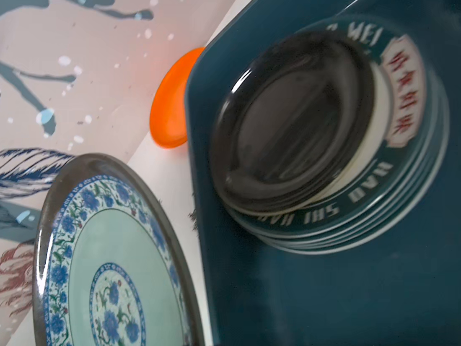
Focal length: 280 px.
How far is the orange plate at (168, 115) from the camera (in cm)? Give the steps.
Real size ≈ 14.0 cm
Edges: (164, 147), (181, 57)
Size in pixels = sqrt((181 - 164)^2 + (147 - 57)^2) = 92 px
Distance from the camera = focal length * real size / size in pixels = 280 * 14.0 / 92 = 42.6 cm
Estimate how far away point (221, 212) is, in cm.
27.0
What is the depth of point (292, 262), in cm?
25.6
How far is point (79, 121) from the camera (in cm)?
46.6
